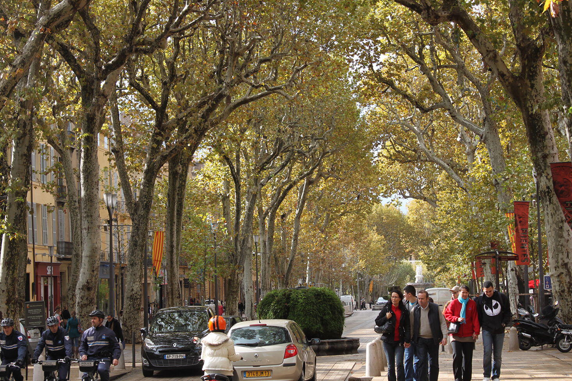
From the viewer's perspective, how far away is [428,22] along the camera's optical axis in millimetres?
15779

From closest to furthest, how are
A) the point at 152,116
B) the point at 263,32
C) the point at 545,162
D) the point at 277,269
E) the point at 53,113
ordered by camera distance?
the point at 545,162, the point at 53,113, the point at 263,32, the point at 152,116, the point at 277,269

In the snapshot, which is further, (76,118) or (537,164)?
(76,118)

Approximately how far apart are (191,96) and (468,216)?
772 inches

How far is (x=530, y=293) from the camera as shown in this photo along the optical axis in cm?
3972

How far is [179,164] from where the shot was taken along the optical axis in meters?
27.4

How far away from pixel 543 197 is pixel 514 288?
15.2 m

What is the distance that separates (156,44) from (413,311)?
11285 mm

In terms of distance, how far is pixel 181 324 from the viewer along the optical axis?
19.9 metres

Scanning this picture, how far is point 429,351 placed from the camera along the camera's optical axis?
39.5 feet

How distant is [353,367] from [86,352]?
989cm

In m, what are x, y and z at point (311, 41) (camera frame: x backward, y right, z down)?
(-28.69, 0.94, -5.43)

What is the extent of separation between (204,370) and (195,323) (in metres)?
10.5

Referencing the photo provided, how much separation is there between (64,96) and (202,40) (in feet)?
30.4

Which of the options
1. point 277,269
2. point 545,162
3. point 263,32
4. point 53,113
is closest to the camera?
point 545,162

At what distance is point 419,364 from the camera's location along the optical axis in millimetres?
12058

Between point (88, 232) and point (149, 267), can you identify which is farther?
point (149, 267)

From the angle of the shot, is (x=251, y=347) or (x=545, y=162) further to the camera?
(x=545, y=162)

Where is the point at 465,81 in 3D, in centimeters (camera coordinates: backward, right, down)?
(-3122, 708, -430)

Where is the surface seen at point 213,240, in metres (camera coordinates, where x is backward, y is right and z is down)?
(-49.05, -4.51, 3.13)

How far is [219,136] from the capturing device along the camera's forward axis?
27637mm

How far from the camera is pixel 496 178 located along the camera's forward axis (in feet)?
88.2

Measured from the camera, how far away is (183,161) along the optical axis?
90.6 feet
